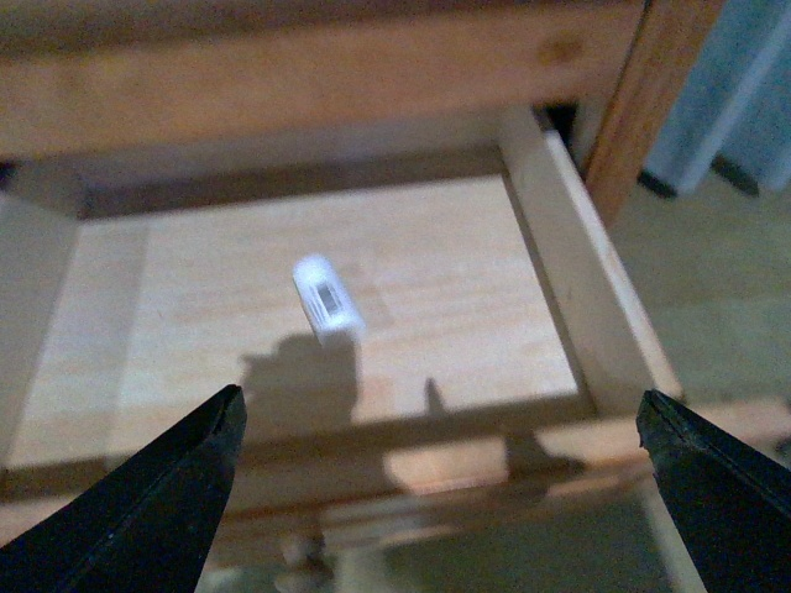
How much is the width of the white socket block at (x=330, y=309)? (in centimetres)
That'd be about 2.9 cm.

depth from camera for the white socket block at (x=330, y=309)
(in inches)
The camera is 11.7 in from the white socket block at (x=330, y=309).

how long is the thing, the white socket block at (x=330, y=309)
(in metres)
I'd put the white socket block at (x=330, y=309) at 0.062 m.

